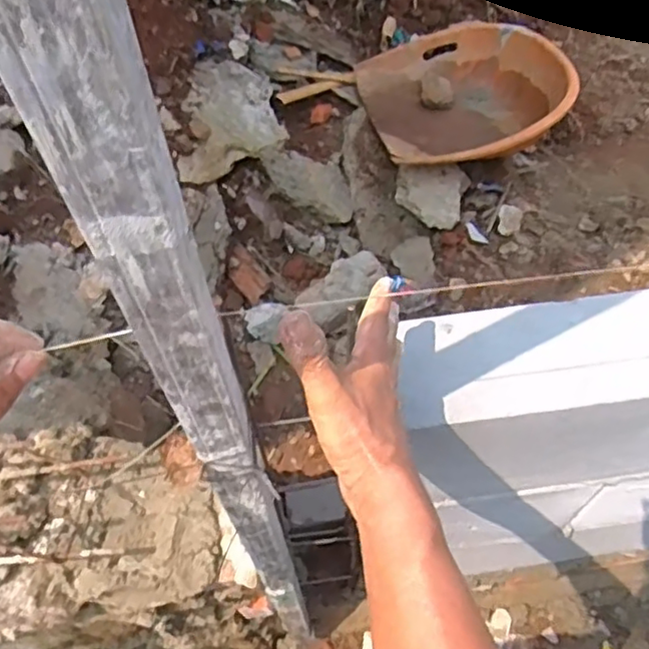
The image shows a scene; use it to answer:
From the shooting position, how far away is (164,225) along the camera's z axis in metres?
0.223

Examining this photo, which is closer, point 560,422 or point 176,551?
point 560,422

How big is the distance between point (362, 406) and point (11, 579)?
0.532 metres

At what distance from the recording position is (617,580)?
3.609ft

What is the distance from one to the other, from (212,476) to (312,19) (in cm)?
141.4

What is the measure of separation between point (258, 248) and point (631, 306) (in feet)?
2.840

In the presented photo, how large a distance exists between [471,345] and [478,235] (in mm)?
867

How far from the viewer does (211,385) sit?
0.321 meters

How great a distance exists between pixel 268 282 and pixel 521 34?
0.796 metres

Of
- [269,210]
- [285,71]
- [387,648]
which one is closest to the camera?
[387,648]

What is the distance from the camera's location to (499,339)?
1.742 feet

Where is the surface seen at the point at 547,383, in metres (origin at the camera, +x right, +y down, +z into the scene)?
(0.178, 0.047, 0.509)

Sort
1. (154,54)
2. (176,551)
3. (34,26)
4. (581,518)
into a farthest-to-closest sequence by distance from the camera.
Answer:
(154,54) > (581,518) > (176,551) > (34,26)

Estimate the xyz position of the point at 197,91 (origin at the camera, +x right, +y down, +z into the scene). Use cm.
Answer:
(-24.4, -44.8, 122.4)

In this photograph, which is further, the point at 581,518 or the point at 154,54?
the point at 154,54

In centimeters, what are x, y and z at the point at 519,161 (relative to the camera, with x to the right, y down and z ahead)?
(44.3, -37.0, 144.5)

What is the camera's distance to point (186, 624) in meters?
0.893

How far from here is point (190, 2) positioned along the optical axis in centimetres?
126.6

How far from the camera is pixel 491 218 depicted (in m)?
1.352

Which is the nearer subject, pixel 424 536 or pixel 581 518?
pixel 424 536

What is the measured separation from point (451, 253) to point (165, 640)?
884 millimetres

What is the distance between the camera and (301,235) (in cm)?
130.7

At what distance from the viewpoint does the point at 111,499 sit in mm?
729
